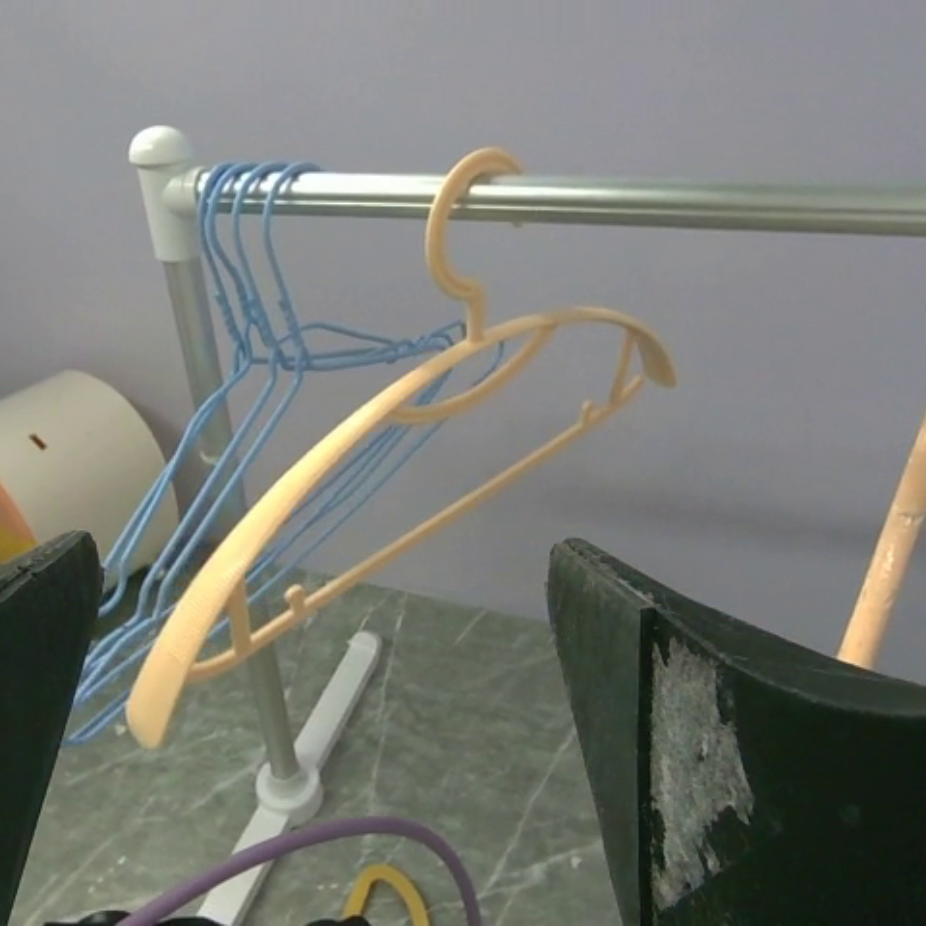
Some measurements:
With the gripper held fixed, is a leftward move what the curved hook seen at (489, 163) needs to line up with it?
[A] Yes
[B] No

A

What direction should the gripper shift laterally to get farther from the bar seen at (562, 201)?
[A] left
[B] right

A

